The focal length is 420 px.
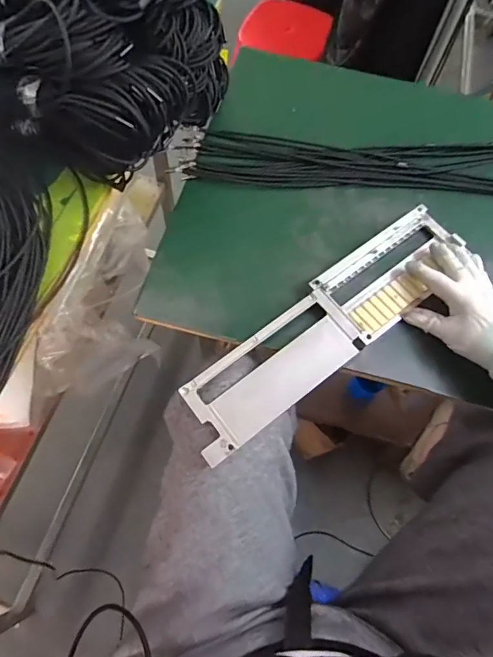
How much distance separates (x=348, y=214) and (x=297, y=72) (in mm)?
344

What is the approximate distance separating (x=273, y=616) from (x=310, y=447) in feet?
2.047

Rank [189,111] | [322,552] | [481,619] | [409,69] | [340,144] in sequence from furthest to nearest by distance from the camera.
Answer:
1. [322,552]
2. [409,69]
3. [340,144]
4. [189,111]
5. [481,619]

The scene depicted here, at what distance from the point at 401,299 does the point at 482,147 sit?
0.971ft

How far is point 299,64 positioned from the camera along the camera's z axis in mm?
723

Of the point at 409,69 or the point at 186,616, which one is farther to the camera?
the point at 409,69

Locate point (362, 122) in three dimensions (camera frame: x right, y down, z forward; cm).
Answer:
(19.9, -35.2, 71.7)

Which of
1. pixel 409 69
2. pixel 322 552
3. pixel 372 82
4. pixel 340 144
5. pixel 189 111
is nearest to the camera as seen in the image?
pixel 189 111

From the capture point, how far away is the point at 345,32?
0.994 m

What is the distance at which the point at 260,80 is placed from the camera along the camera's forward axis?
0.770 m

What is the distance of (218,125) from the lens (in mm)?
842

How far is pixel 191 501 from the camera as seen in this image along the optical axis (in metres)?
0.443

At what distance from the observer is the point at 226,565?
0.432m

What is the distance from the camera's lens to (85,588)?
1.033m

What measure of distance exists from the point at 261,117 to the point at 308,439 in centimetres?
74.1

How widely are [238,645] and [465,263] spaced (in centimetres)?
48.0

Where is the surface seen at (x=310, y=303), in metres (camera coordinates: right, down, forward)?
(0.076, -0.029, 0.493)

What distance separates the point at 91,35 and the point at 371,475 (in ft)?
3.684

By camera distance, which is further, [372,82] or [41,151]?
[372,82]

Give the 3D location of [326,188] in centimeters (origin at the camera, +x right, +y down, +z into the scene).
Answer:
(10.9, -19.0, 56.8)

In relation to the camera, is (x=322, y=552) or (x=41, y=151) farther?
(x=322, y=552)

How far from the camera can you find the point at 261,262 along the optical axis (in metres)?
0.525

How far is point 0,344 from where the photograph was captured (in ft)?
1.468
